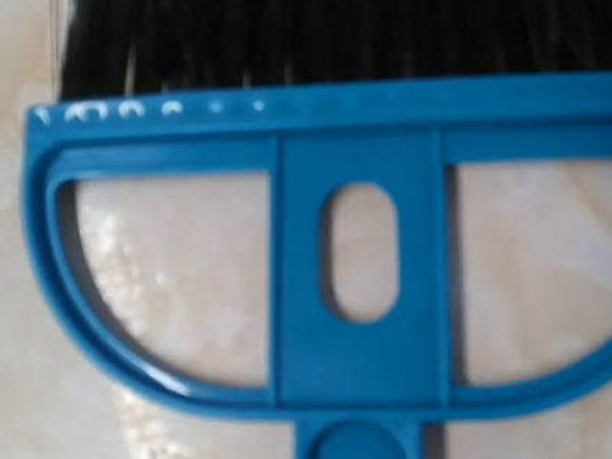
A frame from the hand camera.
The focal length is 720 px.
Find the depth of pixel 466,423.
10.0 centimetres
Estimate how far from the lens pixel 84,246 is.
11.4 centimetres
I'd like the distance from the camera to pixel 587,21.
10.2 centimetres
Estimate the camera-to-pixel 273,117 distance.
10.3 centimetres
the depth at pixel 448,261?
10.4 centimetres
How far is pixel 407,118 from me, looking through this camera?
10.0 centimetres
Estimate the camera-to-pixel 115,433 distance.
10.9 centimetres
